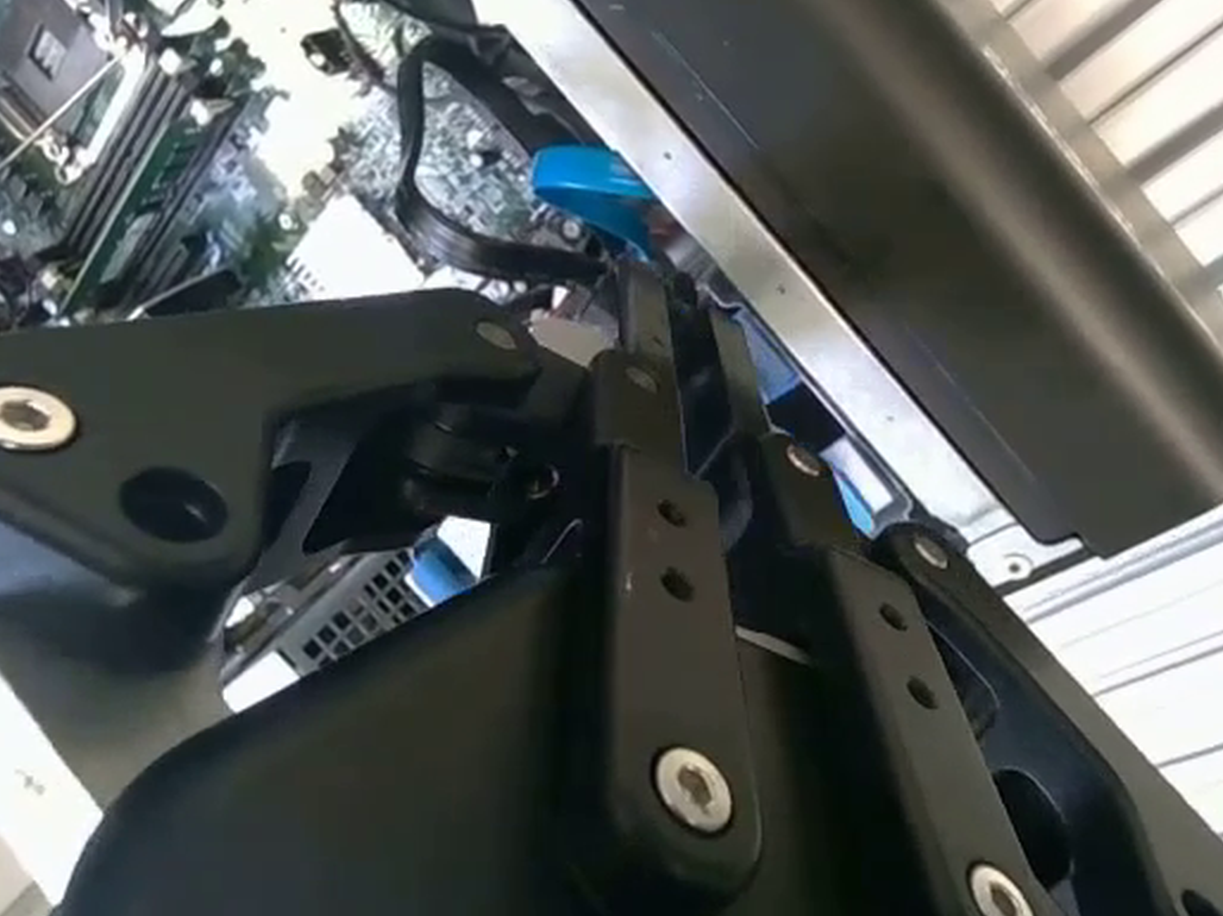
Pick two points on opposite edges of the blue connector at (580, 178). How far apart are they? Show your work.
Real size ~ 2.3 cm
Edges: (534, 152), (644, 214)
Size in pixels = sqrt((644 - 534)**2 + (214 - 152)**2) = 126 px
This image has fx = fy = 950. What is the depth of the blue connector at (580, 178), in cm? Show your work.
Distance = focal length * real size / size in pixels = 950 * 2.3 / 126 = 17.3 cm
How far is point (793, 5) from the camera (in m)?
0.14
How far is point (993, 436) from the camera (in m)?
0.15
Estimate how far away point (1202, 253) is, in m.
0.27
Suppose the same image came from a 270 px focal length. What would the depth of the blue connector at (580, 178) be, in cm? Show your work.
Distance = focal length * real size / size in pixels = 270 * 2.3 / 126 = 4.9 cm
